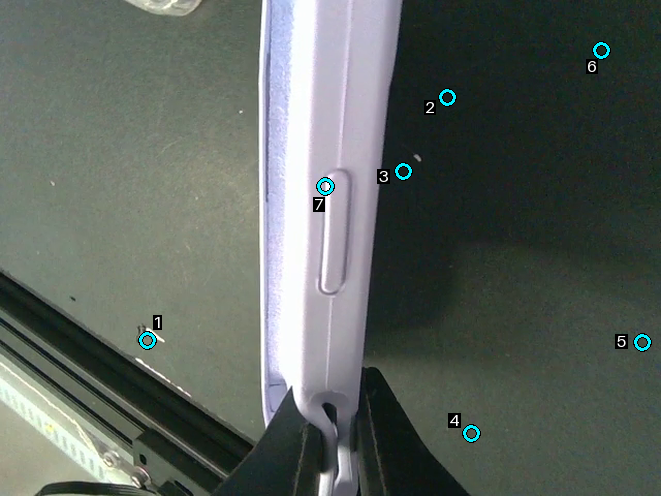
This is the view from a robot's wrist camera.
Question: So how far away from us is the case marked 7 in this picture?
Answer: The distance between the lens and the case marked 7 is 0.056 m.

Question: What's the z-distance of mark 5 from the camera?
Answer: From the viewpoint of this photo, mark 5 is 0.108 m away.

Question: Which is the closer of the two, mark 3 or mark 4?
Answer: In the comparison between mark 3 and mark 4, the closer to the camera is mark 3.

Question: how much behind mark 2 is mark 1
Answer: Taking mark 2 as the reference, mark 1 is farther away by 0.118 m.

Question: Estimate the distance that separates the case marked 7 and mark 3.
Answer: The real-world distance between the case marked 7 and mark 3 is approximately 0.071 m.

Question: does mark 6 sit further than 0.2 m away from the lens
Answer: no

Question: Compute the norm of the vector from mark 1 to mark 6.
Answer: The distance of mark 1 from mark 6 is about 0.233 m.

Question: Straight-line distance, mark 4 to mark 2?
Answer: Mark 4 and mark 2 are 0.116 m apart.

